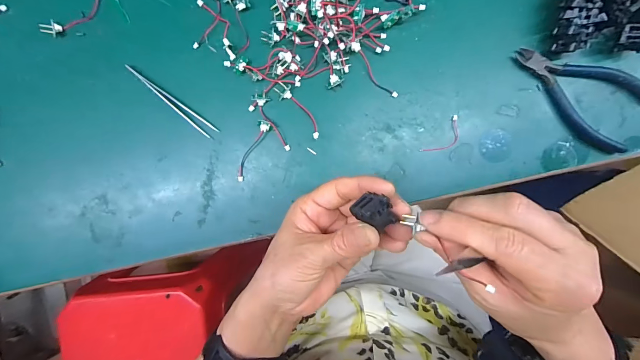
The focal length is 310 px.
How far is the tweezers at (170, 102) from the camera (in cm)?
29.1
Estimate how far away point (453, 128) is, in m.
0.279
